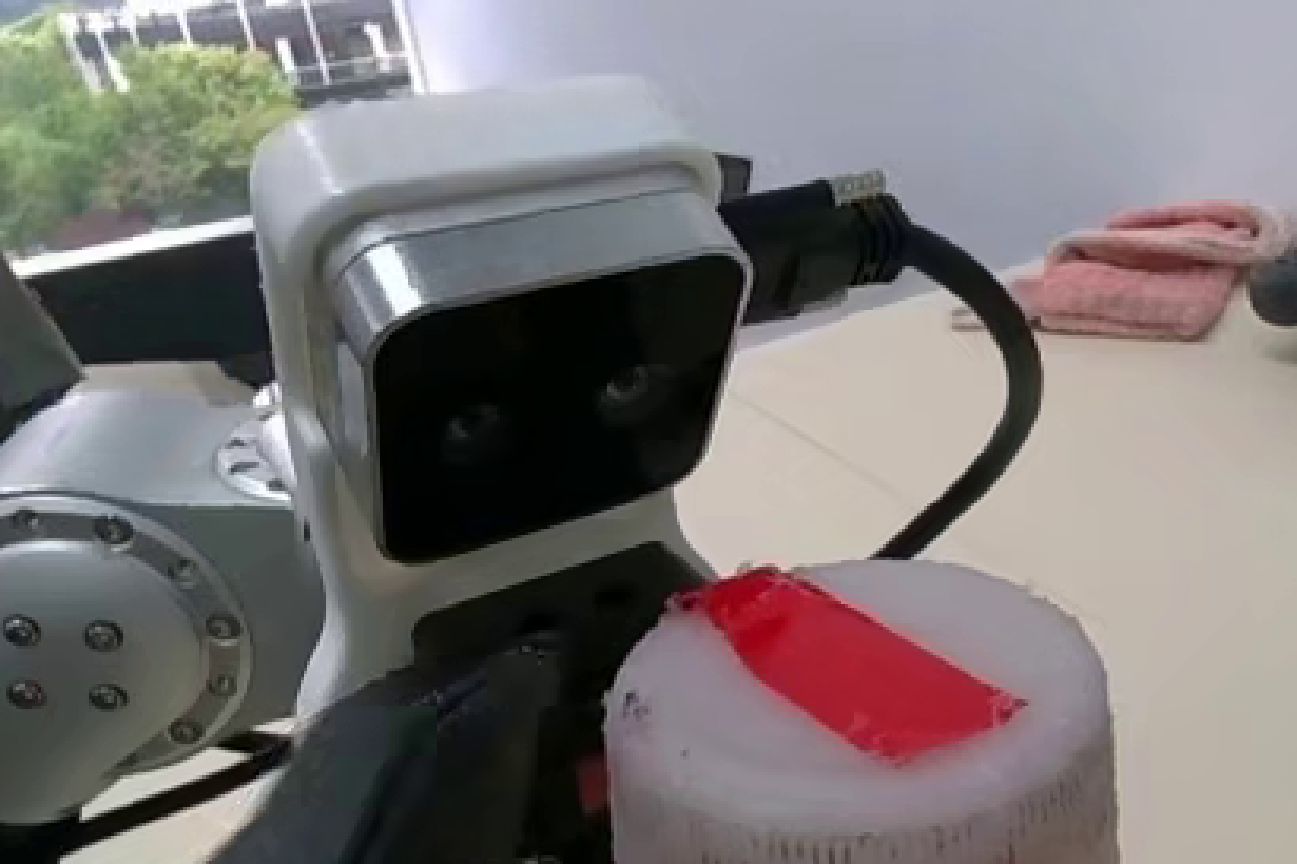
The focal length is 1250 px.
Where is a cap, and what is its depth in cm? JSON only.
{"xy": [858, 748], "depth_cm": 9.4}
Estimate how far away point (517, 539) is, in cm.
16.3
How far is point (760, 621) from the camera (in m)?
0.113
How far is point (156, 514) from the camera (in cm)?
20.8
